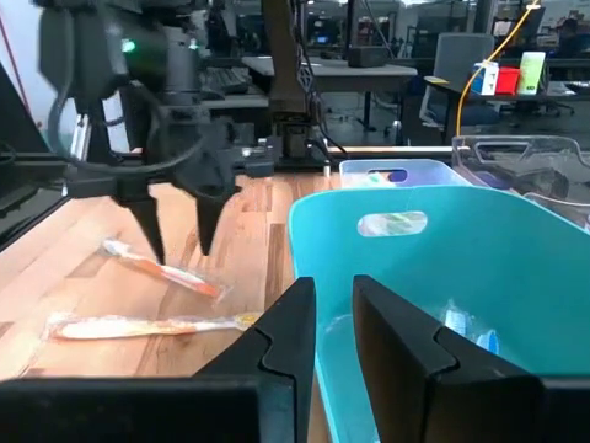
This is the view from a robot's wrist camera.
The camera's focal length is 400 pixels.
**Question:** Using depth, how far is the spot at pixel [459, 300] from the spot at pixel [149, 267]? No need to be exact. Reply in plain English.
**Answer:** Around 32 cm, point to point.

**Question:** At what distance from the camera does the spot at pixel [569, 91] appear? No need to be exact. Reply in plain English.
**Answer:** Looks like 223 cm.

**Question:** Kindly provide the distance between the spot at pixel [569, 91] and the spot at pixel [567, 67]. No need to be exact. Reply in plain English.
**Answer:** About 150 cm, straight-line.

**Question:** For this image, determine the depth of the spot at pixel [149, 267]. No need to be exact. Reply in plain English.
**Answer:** Close to 44 cm.

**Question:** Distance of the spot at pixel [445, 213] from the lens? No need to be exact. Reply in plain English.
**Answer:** Close to 33 cm.

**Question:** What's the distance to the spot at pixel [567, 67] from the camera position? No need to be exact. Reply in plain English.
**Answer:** Somewhere near 337 cm.

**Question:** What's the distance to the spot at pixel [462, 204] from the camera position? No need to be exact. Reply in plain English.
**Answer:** It's roughly 33 cm from the lens.

